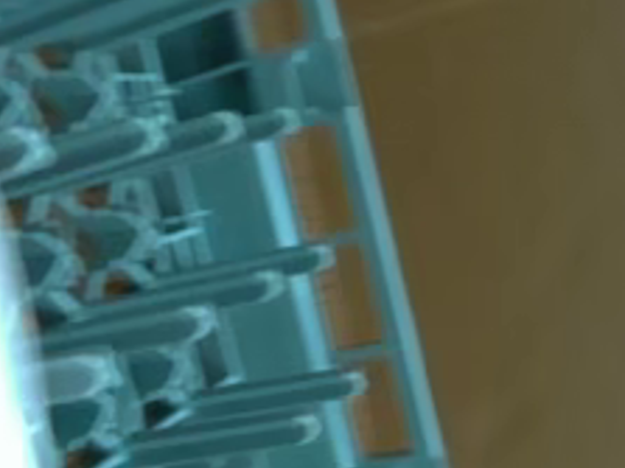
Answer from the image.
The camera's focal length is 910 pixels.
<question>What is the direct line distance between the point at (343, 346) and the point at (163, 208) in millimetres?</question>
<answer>101</answer>
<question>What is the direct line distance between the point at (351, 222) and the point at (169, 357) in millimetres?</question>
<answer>99</answer>
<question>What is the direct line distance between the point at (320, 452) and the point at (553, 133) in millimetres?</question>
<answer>260</answer>
